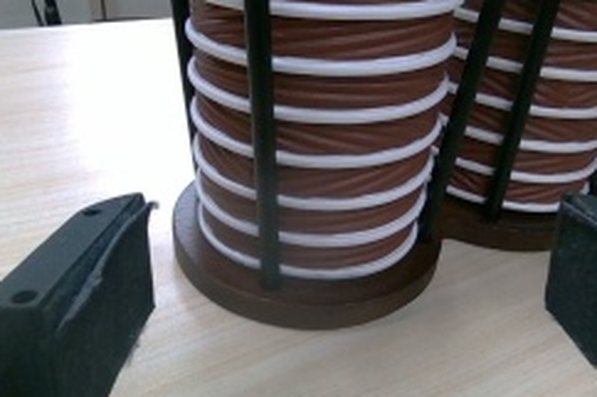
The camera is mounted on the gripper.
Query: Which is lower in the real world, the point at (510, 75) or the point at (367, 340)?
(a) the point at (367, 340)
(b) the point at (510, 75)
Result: a
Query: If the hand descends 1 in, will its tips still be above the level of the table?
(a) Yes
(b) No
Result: a
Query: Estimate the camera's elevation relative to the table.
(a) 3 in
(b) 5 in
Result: b
